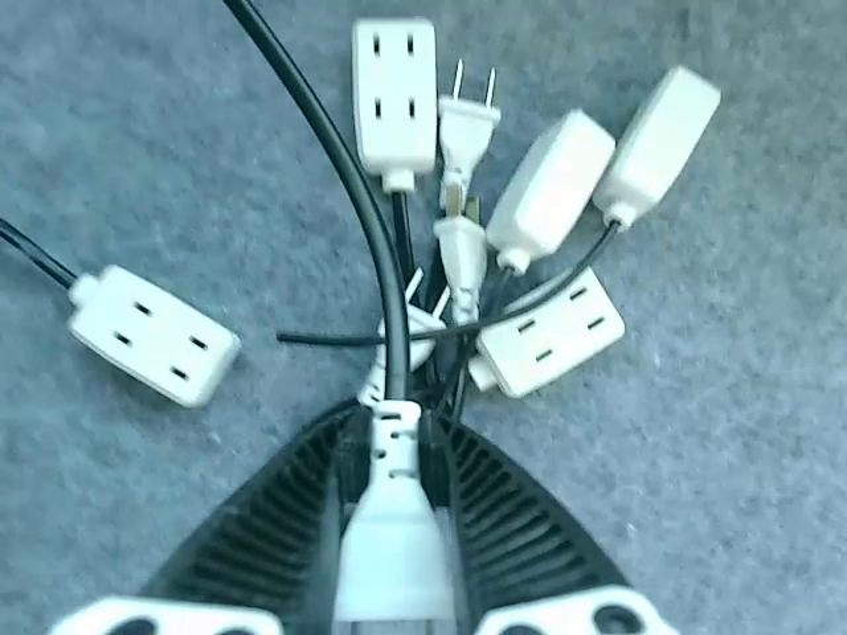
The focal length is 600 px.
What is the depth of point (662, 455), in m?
0.23
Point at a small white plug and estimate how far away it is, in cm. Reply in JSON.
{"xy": [469, 122], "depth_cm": 21.8}
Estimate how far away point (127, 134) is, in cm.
22.3
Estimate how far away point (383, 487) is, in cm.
11.2
